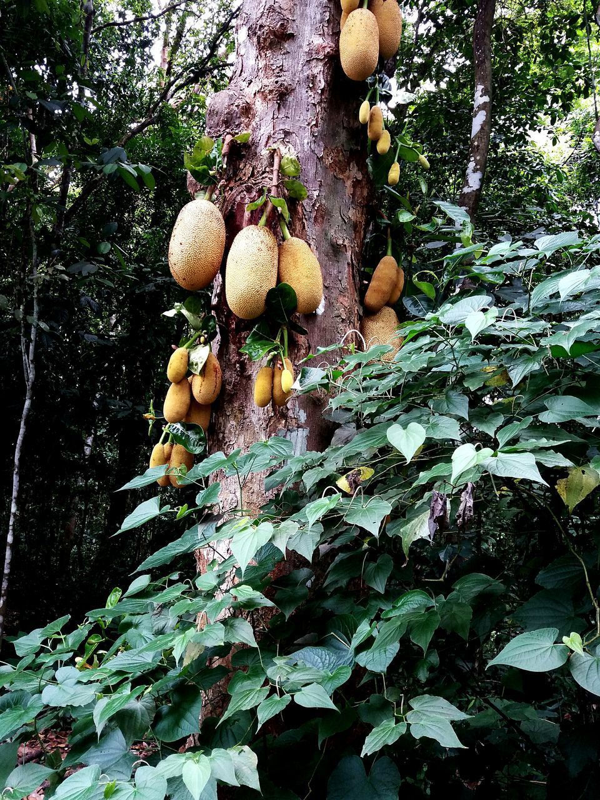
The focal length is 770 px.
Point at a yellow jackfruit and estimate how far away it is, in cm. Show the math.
Pixel: (197, 245)
Edges: (190, 290), (203, 200)
Span in pixels = √((203 − 190)² + (290 − 200)²) = 91 px
Physical span ≈ 37.2 cm
Distance = focal length × physical span / span in pixels = 770 × 37.2 / 91 = 314.8 cm
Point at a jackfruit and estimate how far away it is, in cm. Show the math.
Pixel: (250, 271)
Edges: (242, 319), (257, 225)
Span in pixels = √((257 − 242)² + (319 − 225)²) = 95 px
Physical span ≈ 37.1 cm
Distance = focal length × physical span / span in pixels = 770 × 37.1 / 95 = 300.7 cm
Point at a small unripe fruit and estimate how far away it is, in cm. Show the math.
Pixel: (208, 382)
Edges: (202, 405), (214, 356)
Span in pixels = √((214 − 202)² + (405 − 356)²) = 50 px
Physical span ≈ 20.6 cm
Distance = focal length × physical span / span in pixels = 770 × 20.6 / 50 = 317.2 cm
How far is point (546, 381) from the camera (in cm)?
251.6
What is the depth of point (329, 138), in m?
3.443
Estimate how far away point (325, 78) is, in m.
3.431
